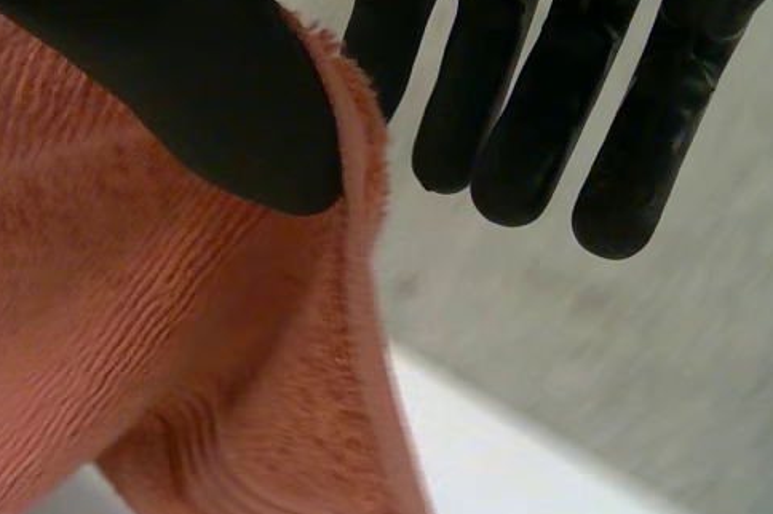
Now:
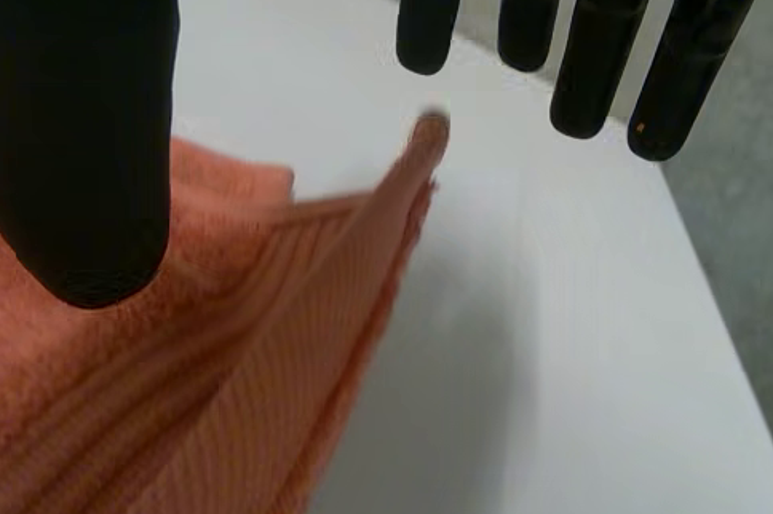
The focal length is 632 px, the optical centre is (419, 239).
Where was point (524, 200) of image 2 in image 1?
out of view
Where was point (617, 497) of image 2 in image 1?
out of view
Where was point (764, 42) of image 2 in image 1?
out of view
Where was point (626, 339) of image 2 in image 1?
out of view
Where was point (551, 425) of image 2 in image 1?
out of view
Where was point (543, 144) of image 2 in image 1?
out of view
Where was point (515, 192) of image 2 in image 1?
out of view
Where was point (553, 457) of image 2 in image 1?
out of view
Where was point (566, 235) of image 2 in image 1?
out of view
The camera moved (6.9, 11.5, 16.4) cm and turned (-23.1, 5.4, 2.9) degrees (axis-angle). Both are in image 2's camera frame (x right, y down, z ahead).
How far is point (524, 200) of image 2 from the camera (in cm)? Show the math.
Match in image 1: out of view, so can't triangulate
Depth by eye ≈ 33.8 cm
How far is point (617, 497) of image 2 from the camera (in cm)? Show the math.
Match in image 1: out of view, so can't triangulate
Depth by eye ≈ 19.2 cm
